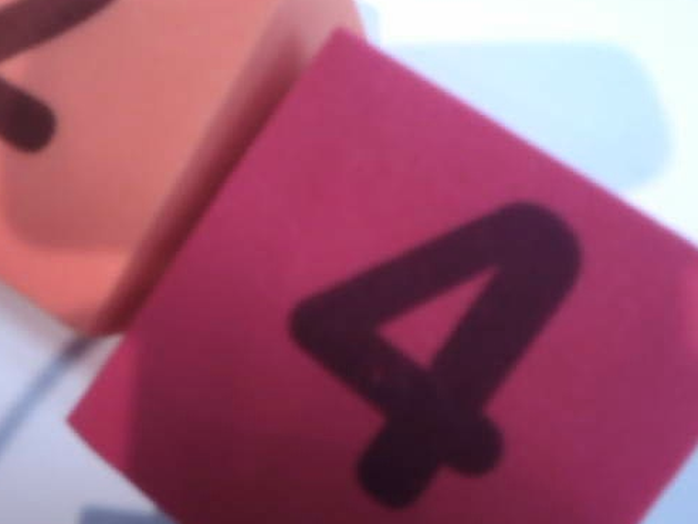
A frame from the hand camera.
please estimate depth for the point at (559, 274)
Answer in cm.
6 cm
How much distance separates the camera from the point at (253, 101) (cm)?
7 cm
What's the depth to the point at (531, 50) (cm)?
11 cm
Checking: how far is the point at (370, 185) from my camera right now (cm)?
6 cm
